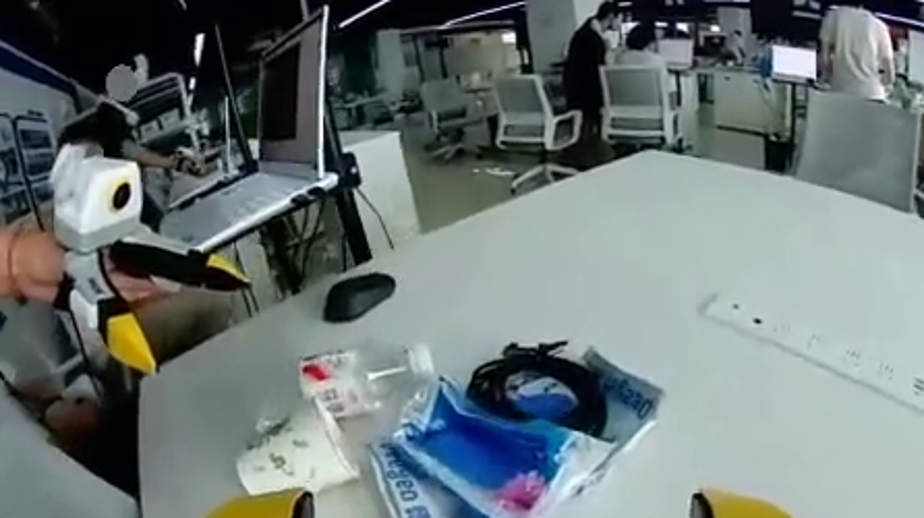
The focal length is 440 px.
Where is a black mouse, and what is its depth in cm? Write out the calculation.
Position in the image: (355, 295)
Edge pixels: (323, 312), (392, 278)
Span in the image = sqrt((392 - 323)**2 + (312 - 278)**2) = 77 px
Physical span ~ 9.8 cm
Distance = focal length * physical span / span in the image = 440 * 9.8 / 77 = 56.0 cm
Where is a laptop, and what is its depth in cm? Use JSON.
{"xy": [295, 108], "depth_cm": 56.6}
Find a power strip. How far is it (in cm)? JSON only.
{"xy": [852, 361], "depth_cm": 31.0}
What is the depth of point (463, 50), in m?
5.361
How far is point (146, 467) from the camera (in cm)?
32.3
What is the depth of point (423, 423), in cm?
31.5
